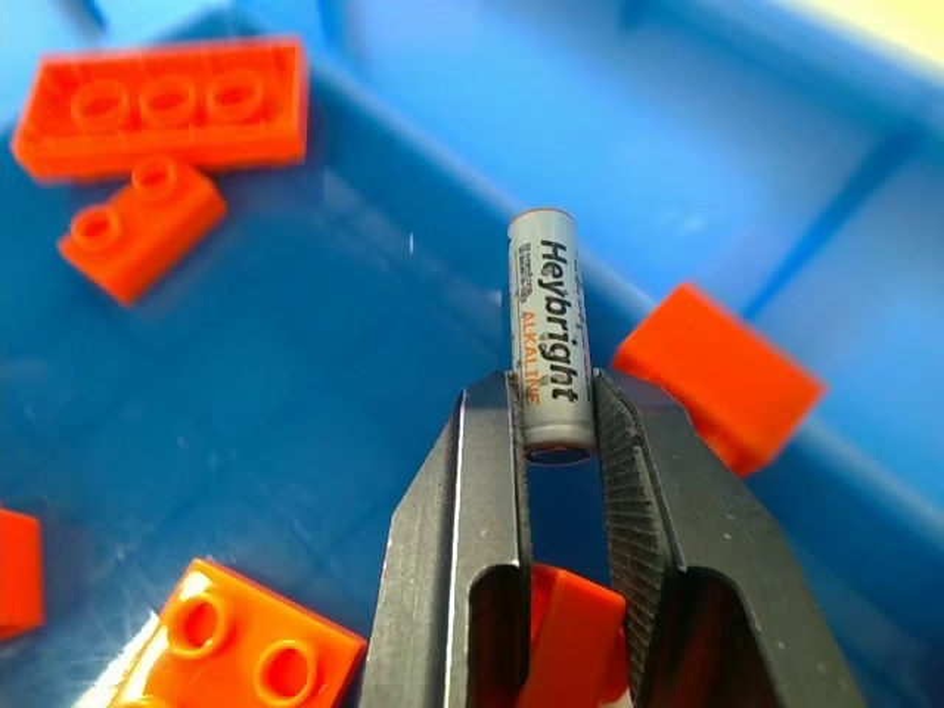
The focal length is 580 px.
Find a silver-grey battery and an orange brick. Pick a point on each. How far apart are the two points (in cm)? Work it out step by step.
Silver-grey battery: at (549, 316), depth ~ 10.1 cm
Orange brick: at (126, 242), depth ~ 12.1 cm
Offset across the image ~ 8.8 cm
Depth offset = 12.1 - 10.1 = 2.0 cm
Distance = sqrt(offset across the image**2 + depth offset**2) = sqrt(8.8**2 + 2.0**2) = 9.0 cm
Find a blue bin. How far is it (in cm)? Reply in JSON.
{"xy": [247, 419], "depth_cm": 11.6}
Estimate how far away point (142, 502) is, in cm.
10.9
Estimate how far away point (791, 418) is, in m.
0.095
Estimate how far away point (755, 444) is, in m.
0.095
